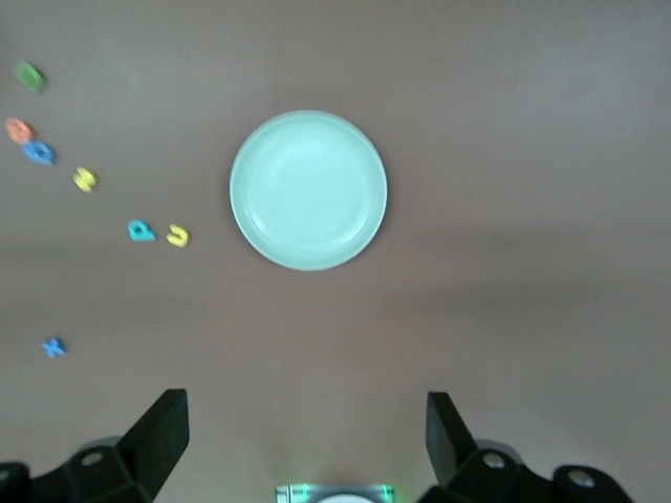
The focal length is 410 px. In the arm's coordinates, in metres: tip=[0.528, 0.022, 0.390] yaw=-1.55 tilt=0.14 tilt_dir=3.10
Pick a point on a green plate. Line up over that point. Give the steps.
Green plate: at (308, 190)
Where the gripper would land: (329, 224)
Offset right in the image ≈ -0.026 m
Offset up in the image ≈ 0.046 m
Image right, in the arm's axes = (cos(yaw), sin(yaw)) = (cos(-1.55), sin(-1.55)) = (0.021, -1.000)
Image up, in the arm's axes = (-sin(yaw), cos(yaw)) = (1.000, 0.021)
Move = offset right * image right + offset up * image up = -0.026 * (0.021, -1.000) + 0.046 * (1.000, 0.021) = (0.045, 0.027) m
Goal = tip + move = (0.528, 0.022) + (0.045, 0.027) = (0.573, 0.049) m
Distance to move = sqrt(0.045^2 + 0.027^2) = 0.052 m
Already lined up (within 0.02 m)? 0.052 >= 0.02, so no
